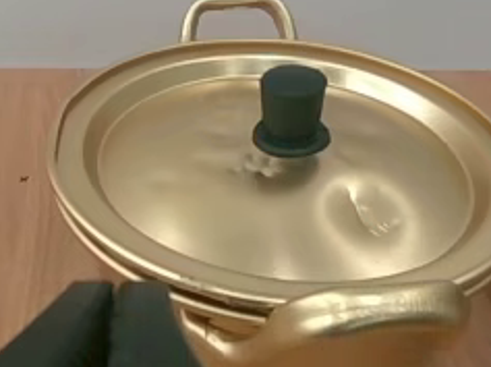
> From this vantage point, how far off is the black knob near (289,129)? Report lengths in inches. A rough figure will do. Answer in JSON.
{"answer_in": 11}
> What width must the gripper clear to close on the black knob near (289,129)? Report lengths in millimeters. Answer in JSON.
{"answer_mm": 21}
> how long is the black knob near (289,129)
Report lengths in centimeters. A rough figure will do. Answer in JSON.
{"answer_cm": 3}
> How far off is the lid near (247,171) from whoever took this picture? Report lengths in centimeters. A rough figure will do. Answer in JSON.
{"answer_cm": 27}
